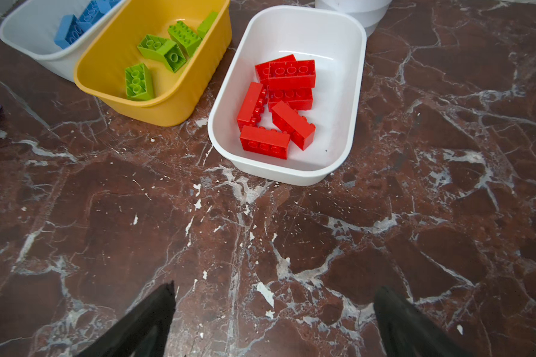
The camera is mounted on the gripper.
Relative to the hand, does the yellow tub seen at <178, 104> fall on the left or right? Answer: left
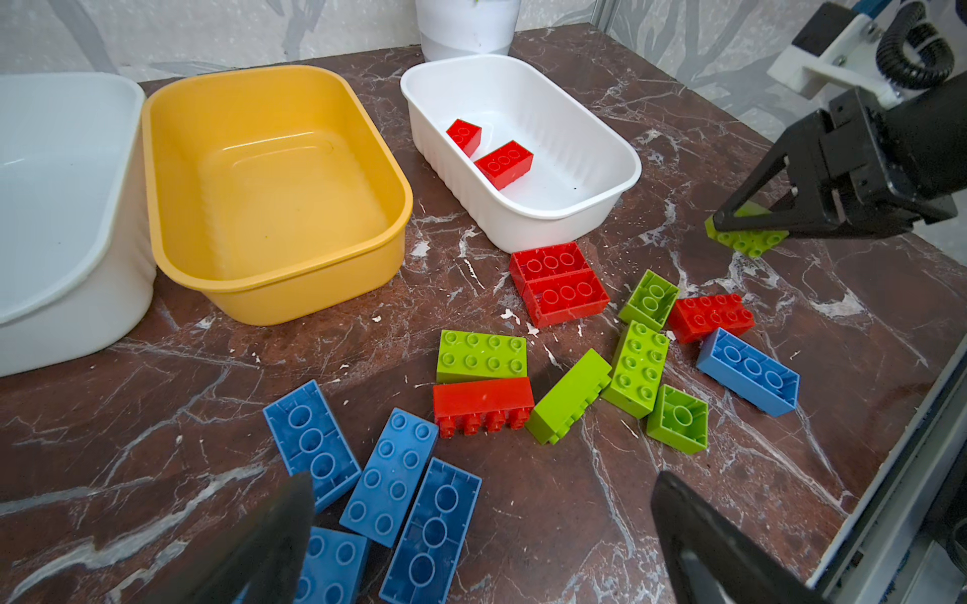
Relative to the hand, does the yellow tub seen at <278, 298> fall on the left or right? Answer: left
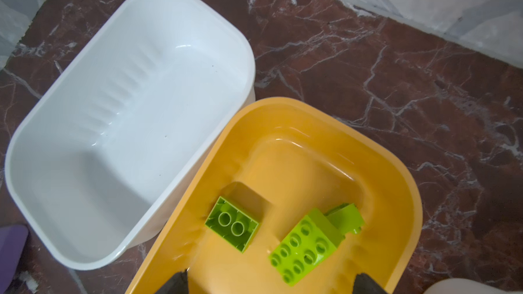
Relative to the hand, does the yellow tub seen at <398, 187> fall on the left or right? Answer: right
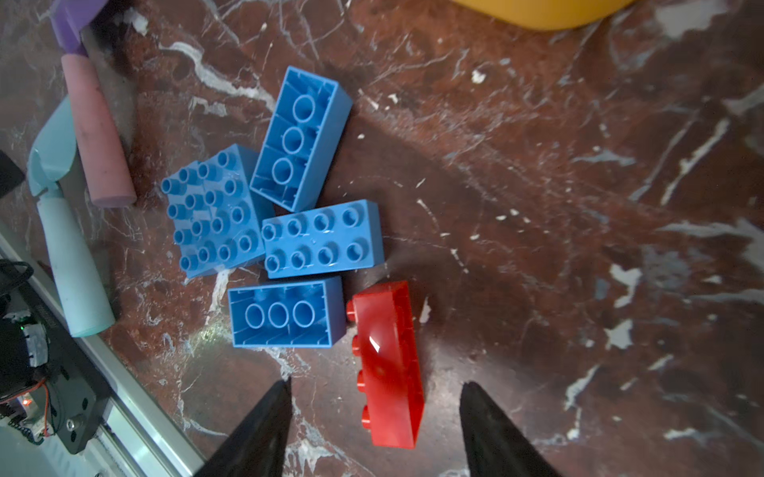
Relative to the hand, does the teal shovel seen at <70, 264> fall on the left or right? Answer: left
